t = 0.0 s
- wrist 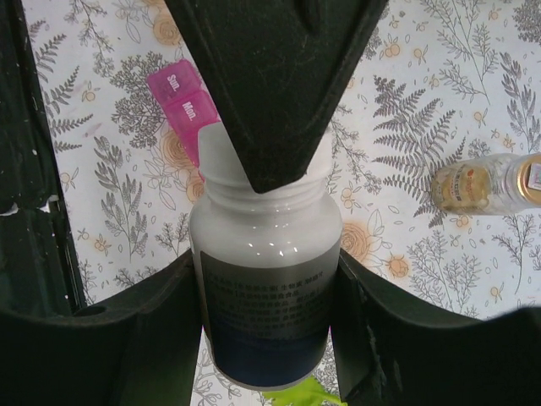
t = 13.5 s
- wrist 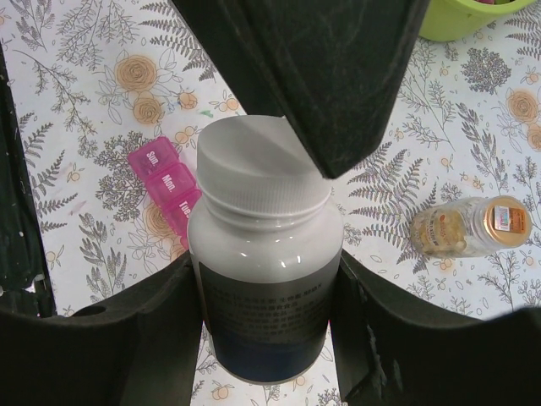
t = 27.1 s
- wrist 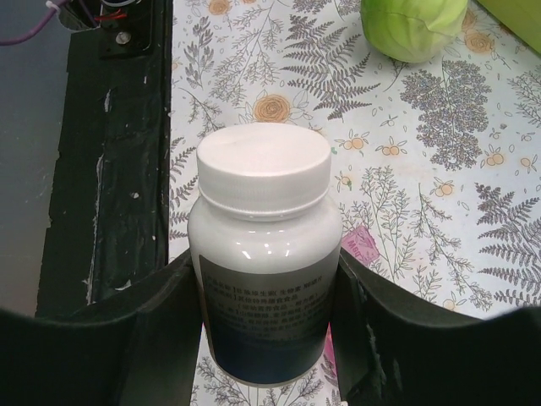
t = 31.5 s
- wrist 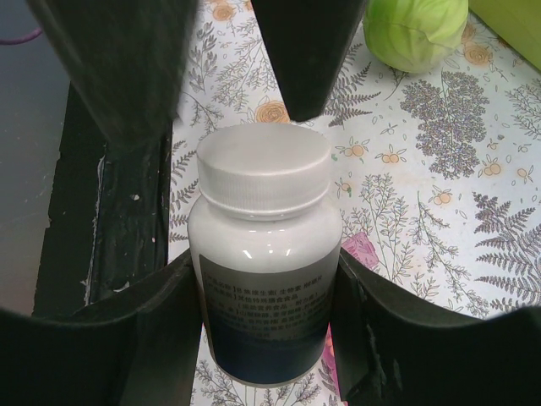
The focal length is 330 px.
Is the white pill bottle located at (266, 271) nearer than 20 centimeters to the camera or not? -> yes
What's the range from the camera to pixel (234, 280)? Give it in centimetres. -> 9.4
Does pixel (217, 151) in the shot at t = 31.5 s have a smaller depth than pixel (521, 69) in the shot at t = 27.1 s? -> yes
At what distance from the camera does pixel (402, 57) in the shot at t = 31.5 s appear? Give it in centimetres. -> 32.3
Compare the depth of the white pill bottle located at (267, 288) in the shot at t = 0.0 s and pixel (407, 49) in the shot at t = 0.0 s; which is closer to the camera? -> white pill bottle located at (267, 288) in the shot at t = 0.0 s
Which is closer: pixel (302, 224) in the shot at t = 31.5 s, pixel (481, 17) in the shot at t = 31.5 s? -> pixel (302, 224) in the shot at t = 31.5 s
